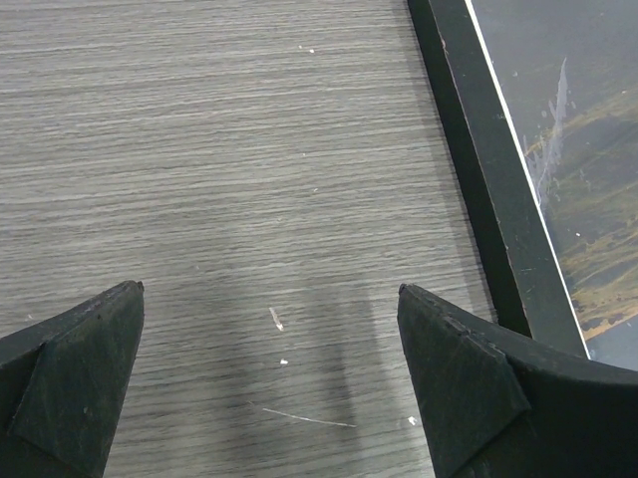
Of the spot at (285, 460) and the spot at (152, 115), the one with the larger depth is the spot at (152, 115).
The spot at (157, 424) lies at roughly 157 millimeters from the camera.
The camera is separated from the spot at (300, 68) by 229 millimeters.
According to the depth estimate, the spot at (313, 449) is 163 millimeters from the camera.
